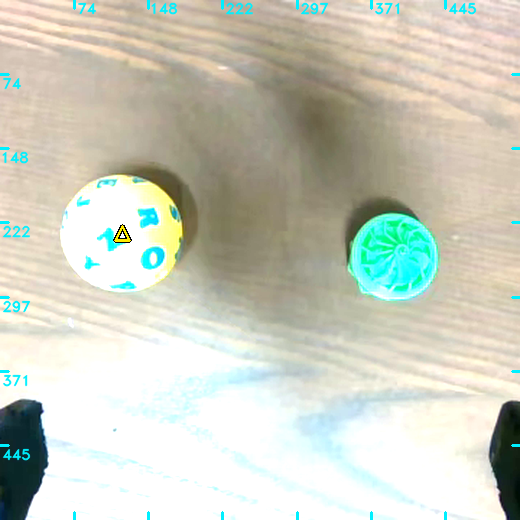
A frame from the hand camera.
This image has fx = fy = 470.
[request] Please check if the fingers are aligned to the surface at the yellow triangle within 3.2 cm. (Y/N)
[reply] N
